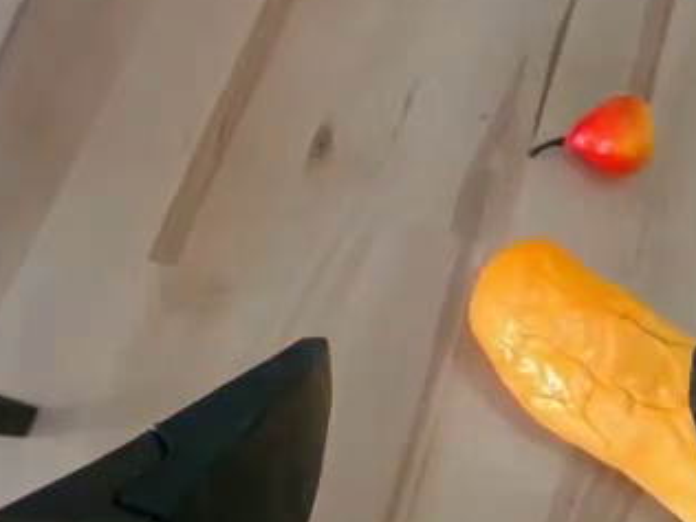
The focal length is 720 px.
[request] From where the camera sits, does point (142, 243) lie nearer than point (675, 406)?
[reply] no
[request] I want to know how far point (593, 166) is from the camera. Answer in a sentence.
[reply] Point (593, 166) sits about 27.6 centimeters away.
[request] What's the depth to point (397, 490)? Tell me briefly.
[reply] Roughly 25.9 centimeters from the viewpoint.
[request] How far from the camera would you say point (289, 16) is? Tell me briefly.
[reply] Depth: 31.5 centimeters.
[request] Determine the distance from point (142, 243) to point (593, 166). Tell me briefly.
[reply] Close to 18.1 centimeters.
